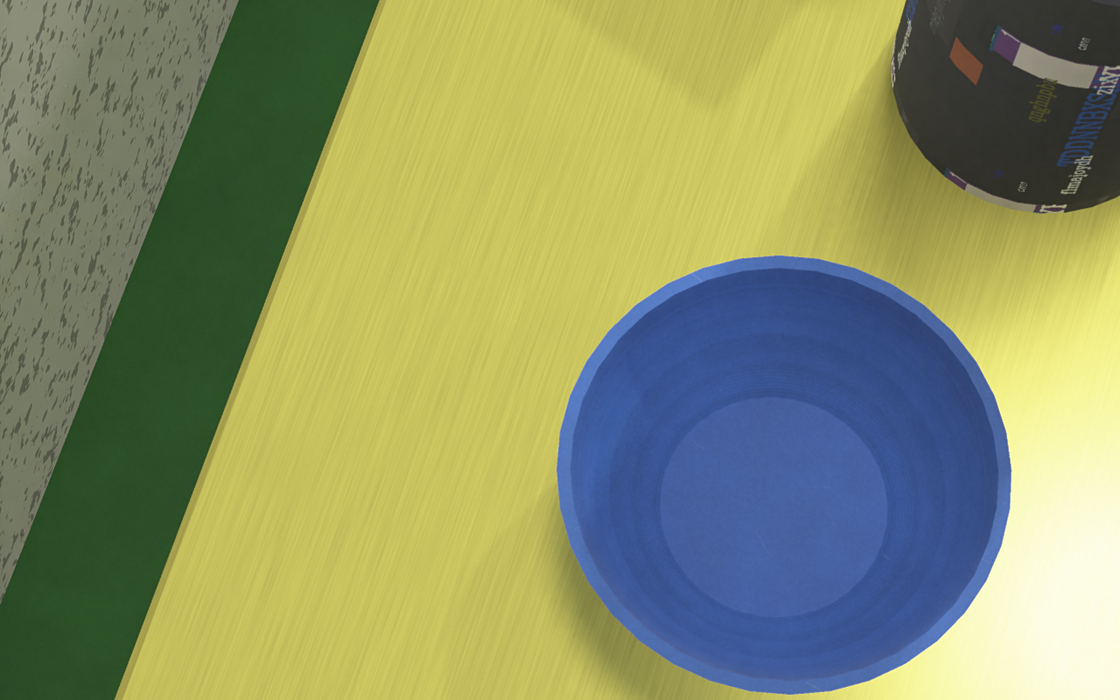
Q: For this image, determine the depth of the bowl @ 784,474. I need it in m. Round it. Answer in a sentence.
A: I'd estimate 0.73 m.
Q: From the camera, how far is the point at 927,157 in m? Round it. Tell me briefly.
A: 0.75 m or so.
Q: Between the point at 328,627 and the bowl @ 784,474, what's the distance in m? Round it. Tell me briefly.
A: About 0.11 m apart.
Q: How much distance separates the camera from the point at 765,642 in m? Round it. Tell me briefly.
A: About 0.71 m.
Q: Tell me how far into the scene the point at 646,513 sits, measured from the camera. I need it in m. Round it. Tell me briefly.
A: 0.72 m, roughly.
Q: the depth at the point at 719,568 in m? Round it. Tell me briefly.
A: Estimated at 0.72 m.
Q: how far between the point at 646,513 and the point at 927,157
I need it in m. Round it. Tell me briefly.
A: ~0.11 m
